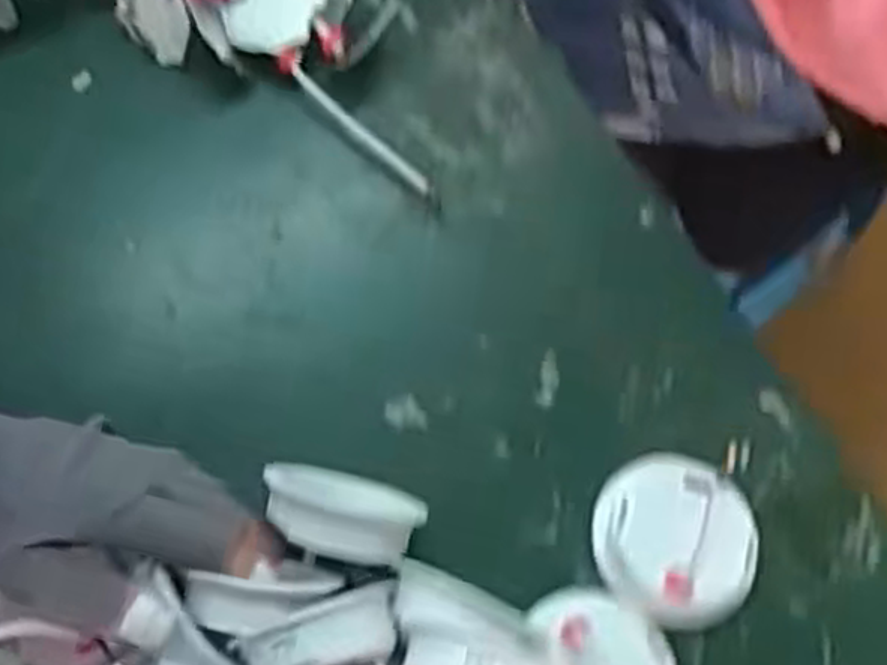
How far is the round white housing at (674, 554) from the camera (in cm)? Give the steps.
Edge pixels: (674, 454), (675, 632)
Real span ~ 8.0 cm
Apparent span = sqrt((675 - 674)**2 + (632 - 454)**2) = 178 px
Focal length ~ 1100 px
Depth = focal length * real span / apparent span = 1100 * 8.0 / 178 = 49.4 cm
